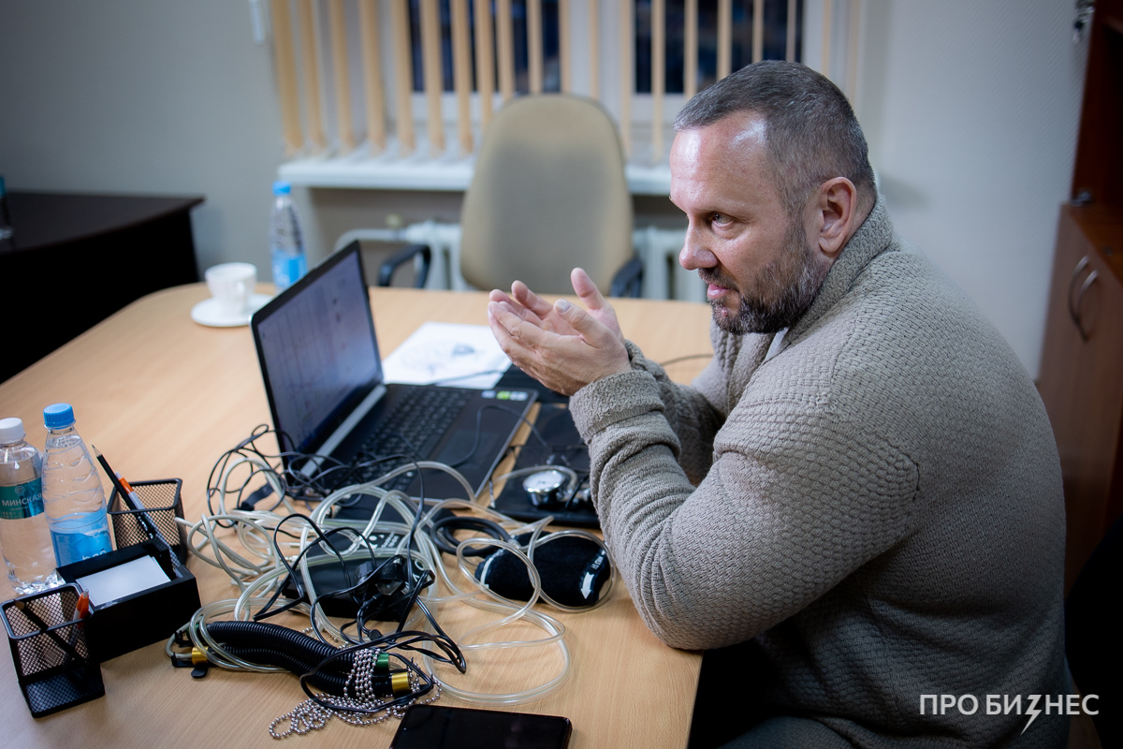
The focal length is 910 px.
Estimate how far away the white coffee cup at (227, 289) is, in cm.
190.5
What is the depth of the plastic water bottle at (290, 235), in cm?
214.8
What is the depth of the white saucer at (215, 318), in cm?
191.0
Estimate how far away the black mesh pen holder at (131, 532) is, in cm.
107.9
